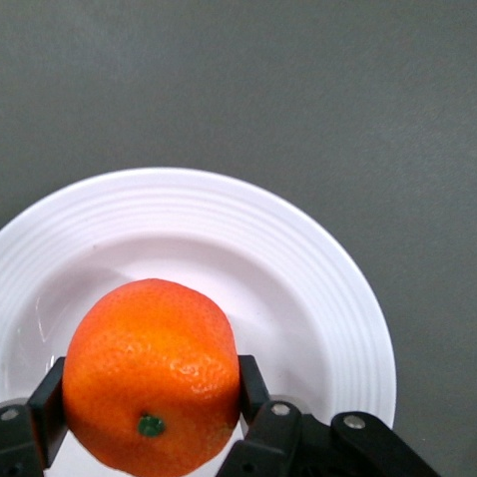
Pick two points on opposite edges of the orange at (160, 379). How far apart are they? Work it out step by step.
Physical size ≈ 5.9 cm
Edges: (63, 379), (238, 379)
Apparent size = 238 - 63 = 175 px
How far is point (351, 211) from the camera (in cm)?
20.5
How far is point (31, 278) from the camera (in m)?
0.18
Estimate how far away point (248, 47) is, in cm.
19.5
